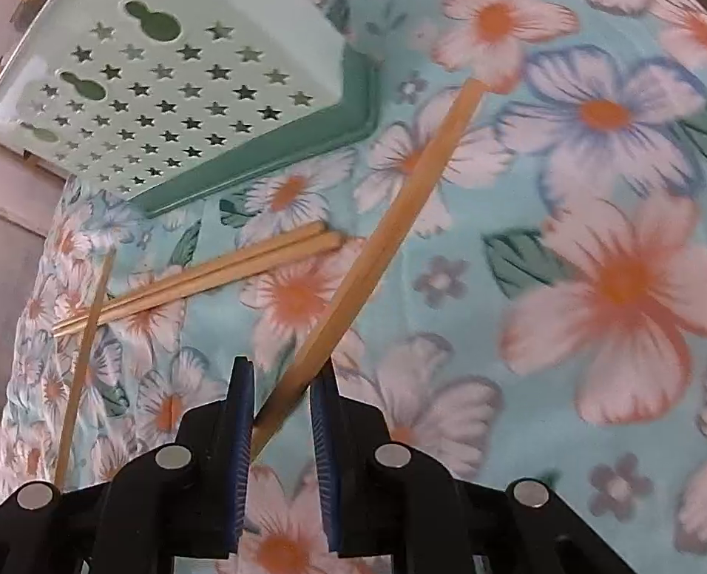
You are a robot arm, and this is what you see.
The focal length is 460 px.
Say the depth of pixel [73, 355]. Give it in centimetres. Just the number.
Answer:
26.8
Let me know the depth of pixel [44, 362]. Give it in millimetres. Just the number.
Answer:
292
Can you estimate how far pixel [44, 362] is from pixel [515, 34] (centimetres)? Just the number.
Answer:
37.3
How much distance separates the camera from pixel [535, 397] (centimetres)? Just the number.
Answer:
12.0
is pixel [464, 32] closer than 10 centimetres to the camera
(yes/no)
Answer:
no
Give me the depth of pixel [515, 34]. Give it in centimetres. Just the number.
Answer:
15.5
